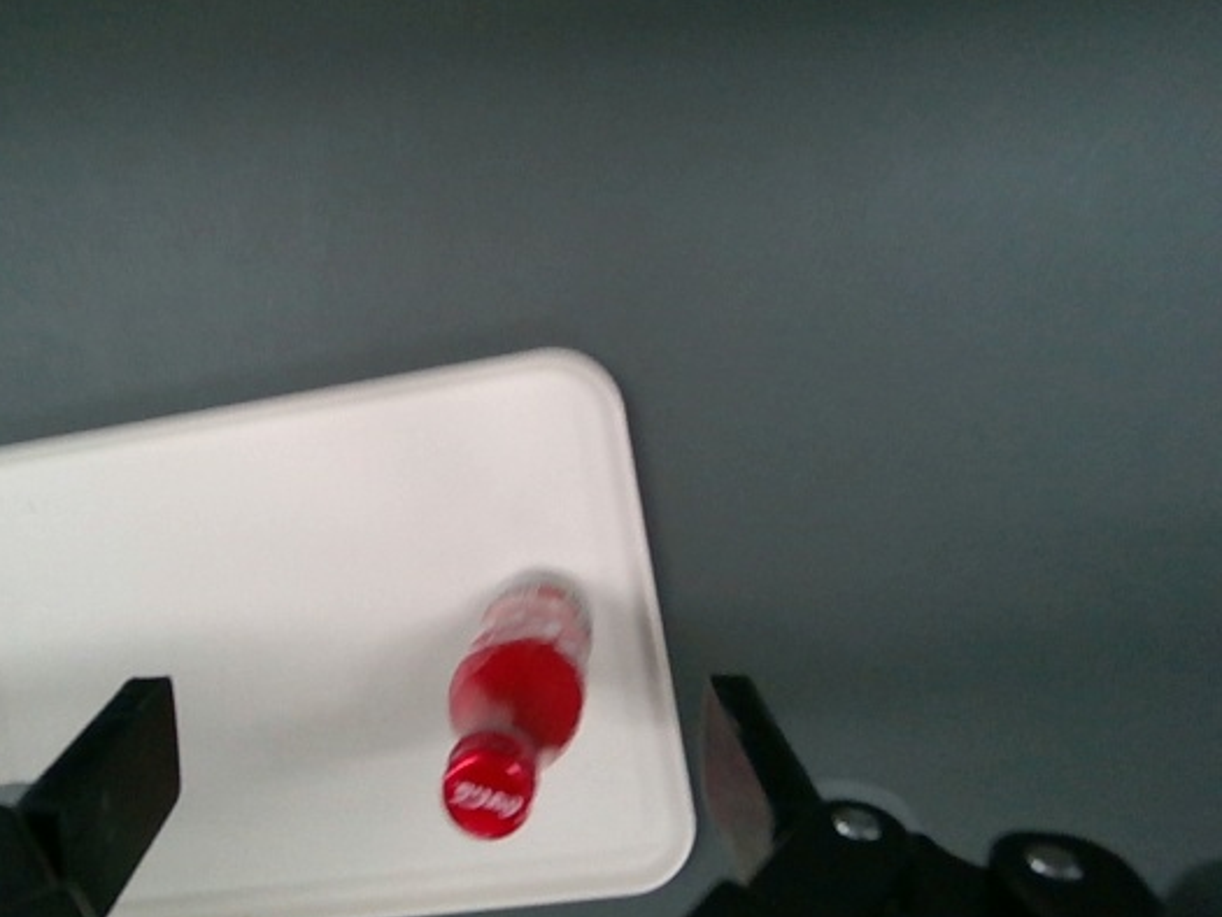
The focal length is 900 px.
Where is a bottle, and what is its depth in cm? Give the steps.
Position in the image: (515, 697)
Edges: (454, 674), (573, 734)
Size in pixels = √((573 − 454)² + (734 − 674)²) = 133 px
True size ≈ 4.8 cm
Depth = focal length × true size / size in pixels = 900 × 4.8 / 133 = 32.5 cm
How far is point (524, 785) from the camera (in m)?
0.27
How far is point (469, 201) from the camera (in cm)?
44.3
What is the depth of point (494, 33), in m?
0.44
